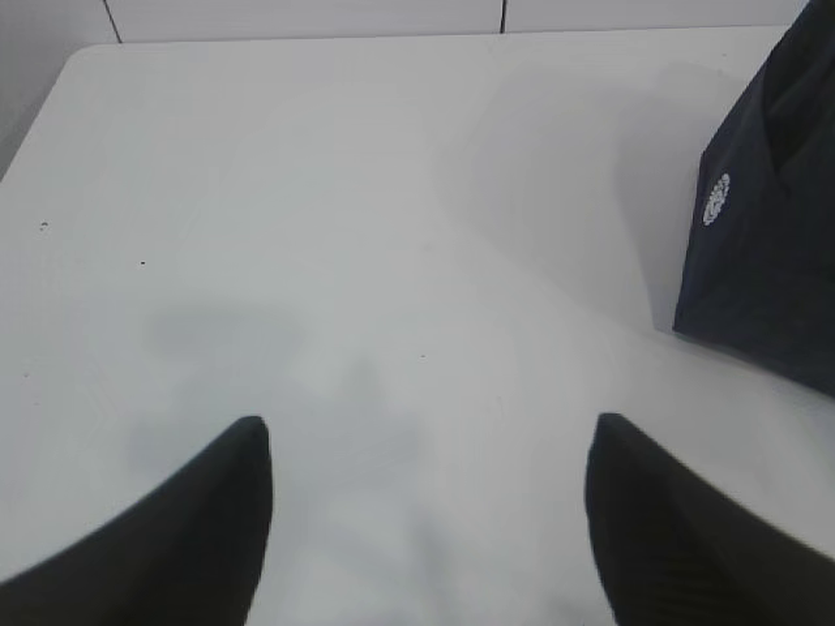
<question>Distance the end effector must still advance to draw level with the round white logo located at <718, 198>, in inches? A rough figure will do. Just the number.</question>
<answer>12</answer>
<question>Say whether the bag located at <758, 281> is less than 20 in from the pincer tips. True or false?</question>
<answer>true</answer>
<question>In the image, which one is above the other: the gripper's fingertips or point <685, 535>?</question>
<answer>the gripper's fingertips</answer>
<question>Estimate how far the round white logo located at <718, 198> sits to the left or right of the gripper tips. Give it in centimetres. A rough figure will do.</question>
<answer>right: 19</answer>
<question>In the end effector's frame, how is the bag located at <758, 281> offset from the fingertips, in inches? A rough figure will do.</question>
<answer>right: 7 / down: 2 / forward: 10</answer>
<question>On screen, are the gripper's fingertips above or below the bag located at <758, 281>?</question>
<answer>below</answer>
